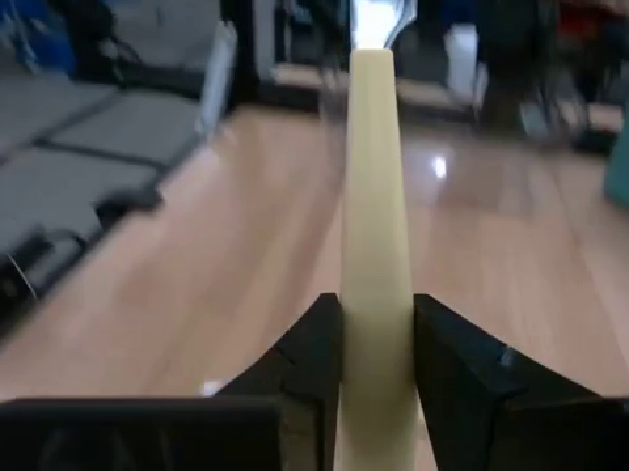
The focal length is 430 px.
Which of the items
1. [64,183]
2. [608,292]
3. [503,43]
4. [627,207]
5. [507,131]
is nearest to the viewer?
[608,292]

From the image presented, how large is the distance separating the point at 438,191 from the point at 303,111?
9.69 inches

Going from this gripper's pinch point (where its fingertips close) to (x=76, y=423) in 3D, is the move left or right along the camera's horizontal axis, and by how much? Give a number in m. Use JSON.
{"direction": "left", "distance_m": 0.035}

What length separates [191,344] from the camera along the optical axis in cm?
28.5

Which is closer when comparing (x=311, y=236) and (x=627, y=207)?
(x=311, y=236)

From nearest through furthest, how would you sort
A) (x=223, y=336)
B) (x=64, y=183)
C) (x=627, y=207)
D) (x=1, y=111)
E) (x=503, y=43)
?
(x=223, y=336)
(x=627, y=207)
(x=503, y=43)
(x=64, y=183)
(x=1, y=111)

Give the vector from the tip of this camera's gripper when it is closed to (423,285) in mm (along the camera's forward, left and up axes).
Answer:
(225, -72, -21)

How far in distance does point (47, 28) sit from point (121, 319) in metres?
3.812

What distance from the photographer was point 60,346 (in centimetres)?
28.2

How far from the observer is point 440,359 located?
7.8 cm

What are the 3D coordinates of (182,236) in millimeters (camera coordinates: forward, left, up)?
(374, 114, -1)

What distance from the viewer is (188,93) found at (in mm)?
617

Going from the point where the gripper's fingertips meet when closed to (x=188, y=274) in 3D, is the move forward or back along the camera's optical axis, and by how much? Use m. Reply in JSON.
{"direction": "forward", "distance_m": 0.229}

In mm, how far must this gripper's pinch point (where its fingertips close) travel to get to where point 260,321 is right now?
205

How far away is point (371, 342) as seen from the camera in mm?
94

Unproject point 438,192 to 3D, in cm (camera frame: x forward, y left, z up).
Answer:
(44.1, -13.1, 4.5)

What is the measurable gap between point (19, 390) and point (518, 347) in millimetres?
320

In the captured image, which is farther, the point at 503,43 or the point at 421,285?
the point at 503,43

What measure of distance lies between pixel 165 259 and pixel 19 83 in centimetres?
357.8

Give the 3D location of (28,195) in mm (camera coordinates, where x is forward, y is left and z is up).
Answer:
(1989, 1314, 183)

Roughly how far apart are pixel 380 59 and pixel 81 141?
2.662m

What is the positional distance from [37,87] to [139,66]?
304.6 centimetres

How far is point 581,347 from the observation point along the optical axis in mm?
289

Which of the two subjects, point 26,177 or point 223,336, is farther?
point 26,177

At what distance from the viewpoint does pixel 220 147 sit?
1.670 ft

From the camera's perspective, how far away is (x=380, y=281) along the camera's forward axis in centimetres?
10.0

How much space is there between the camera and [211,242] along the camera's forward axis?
0.369m
